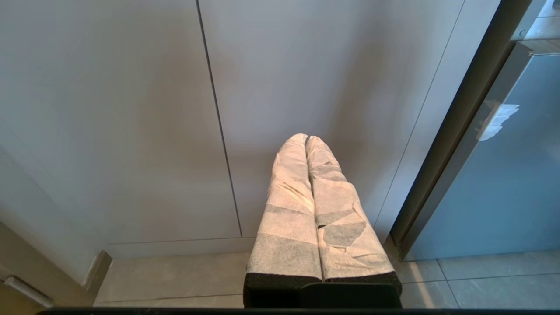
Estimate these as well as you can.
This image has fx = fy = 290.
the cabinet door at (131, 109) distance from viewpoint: 581 millimetres.
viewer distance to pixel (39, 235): 694 millimetres.
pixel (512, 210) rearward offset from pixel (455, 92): 200 millimetres.
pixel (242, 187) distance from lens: 782 millimetres.
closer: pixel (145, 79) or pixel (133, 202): Pixel (145, 79).
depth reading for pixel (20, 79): 516 millimetres.
